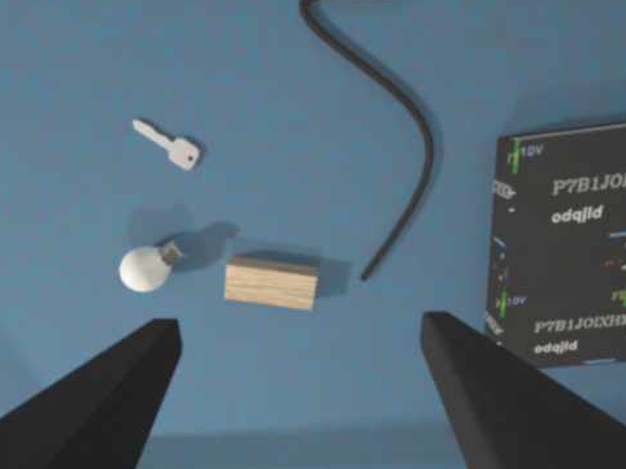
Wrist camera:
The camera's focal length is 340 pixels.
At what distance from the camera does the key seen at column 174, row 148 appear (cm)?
25.5 cm
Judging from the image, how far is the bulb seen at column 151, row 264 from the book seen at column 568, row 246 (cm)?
31.5 cm
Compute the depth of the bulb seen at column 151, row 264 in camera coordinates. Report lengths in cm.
26.2 cm
